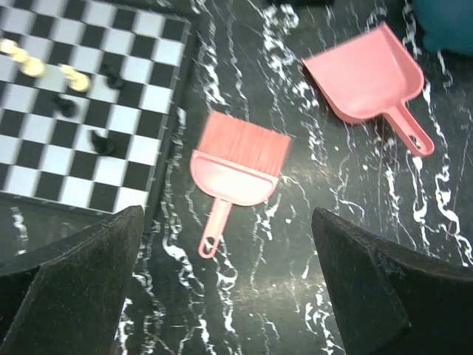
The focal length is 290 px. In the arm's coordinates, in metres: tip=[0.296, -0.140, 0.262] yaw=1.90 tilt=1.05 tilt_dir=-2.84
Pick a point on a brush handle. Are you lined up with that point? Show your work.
Brush handle: at (220, 207)
Spot straight below the gripper: (217, 224)
Offset right in the picture ≈ 0.004 m
Offset up in the picture ≈ 0.023 m
Picture right, in the arm's axes = (cos(yaw), sin(yaw)) = (cos(1.90), sin(1.90)) = (-0.323, 0.946)
Picture up, in the arm's axes = (-sin(yaw), cos(yaw)) = (-0.946, -0.323)
Move = offset right × picture right + offset up × picture up = 0.004 × (-0.323, 0.946) + 0.023 × (-0.946, -0.323) = (-0.023, -0.004) m
Target = tip + move = (0.296, -0.140) + (-0.023, -0.004) = (0.273, -0.144) m
Length of the move = √((-0.023)² + (-0.004)²) = 0.023 m
Lined up (within 0.02 m)? 0.023 ≥ 0.02, so no
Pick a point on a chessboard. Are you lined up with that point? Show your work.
Chessboard: at (52, 166)
Spot straight below the gripper: (217, 224)
Offset right in the picture ≈ -0.216 m
Offset up in the picture ≈ 0.070 m
Picture right, in the arm's axes = (cos(yaw), sin(yaw)) = (cos(1.90), sin(1.90)) = (-0.323, 0.946)
Picture up, in the arm's axes = (-sin(yaw), cos(yaw)) = (-0.946, -0.323)
Move = offset right × picture right + offset up × picture up = -0.216 × (-0.323, 0.946) + 0.070 × (-0.946, -0.323) = (0.004, -0.227) m
Target = tip + move = (0.296, -0.140) + (0.004, -0.227) = (0.300, -0.367) m
Length of the move = √(0.004² + (-0.227)²) = 0.227 m
Lined up (within 0.02 m)? 0.227 ≥ 0.02, so no
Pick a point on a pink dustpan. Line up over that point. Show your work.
Pink dustpan: at (366, 77)
Spot straight below the gripper: (217, 224)
Offset right in the picture ≈ 0.219 m
Offset up in the picture ≈ 0.219 m
Picture right, in the arm's axes = (cos(yaw), sin(yaw)) = (cos(1.90), sin(1.90)) = (-0.323, 0.946)
Picture up, in the arm's axes = (-sin(yaw), cos(yaw)) = (-0.946, -0.323)
Move = offset right × picture right + offset up × picture up = 0.219 × (-0.323, 0.946) + 0.219 × (-0.946, -0.323) = (-0.278, 0.136) m
Target = tip + move = (0.296, -0.140) + (-0.278, 0.136) = (0.018, -0.004) m
Length of the move = √((-0.278)² + 0.136²) = 0.309 m
Lined up already (within 0.02 m)? 0.309 ≥ 0.02, so no
